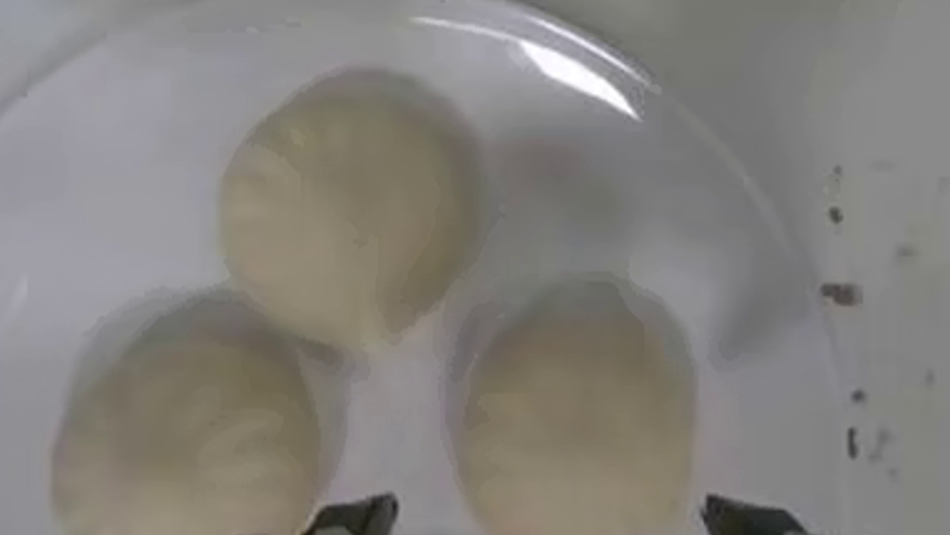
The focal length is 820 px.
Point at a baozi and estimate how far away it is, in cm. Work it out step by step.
Position in the image: (575, 419)
Edges: (461, 428), (692, 428)
Size in pixels = 692 - 461 = 231 px
Real size ≈ 7.8 cm
Depth = focal length · real size / size in pixels = 820 · 7.8 / 231 = 27.7 cm
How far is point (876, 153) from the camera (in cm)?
30.8
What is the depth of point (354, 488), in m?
0.272
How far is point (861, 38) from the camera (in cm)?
30.9
